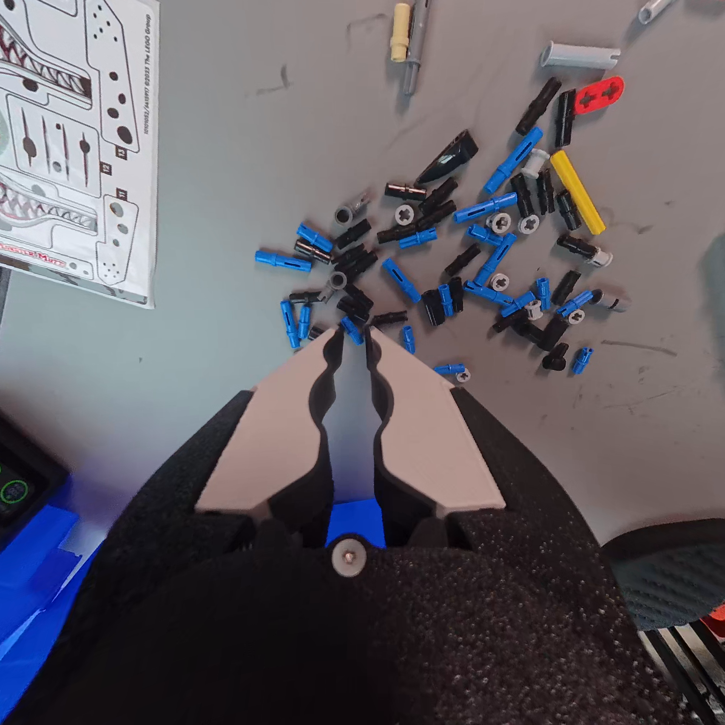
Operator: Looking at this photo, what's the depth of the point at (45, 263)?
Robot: 13.1 centimetres
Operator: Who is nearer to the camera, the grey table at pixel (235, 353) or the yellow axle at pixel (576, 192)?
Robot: the yellow axle
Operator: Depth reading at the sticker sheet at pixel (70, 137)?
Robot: 10.9 centimetres
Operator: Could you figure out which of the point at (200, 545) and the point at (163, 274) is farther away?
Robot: the point at (163, 274)
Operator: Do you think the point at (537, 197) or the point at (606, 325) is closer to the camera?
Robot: the point at (537, 197)
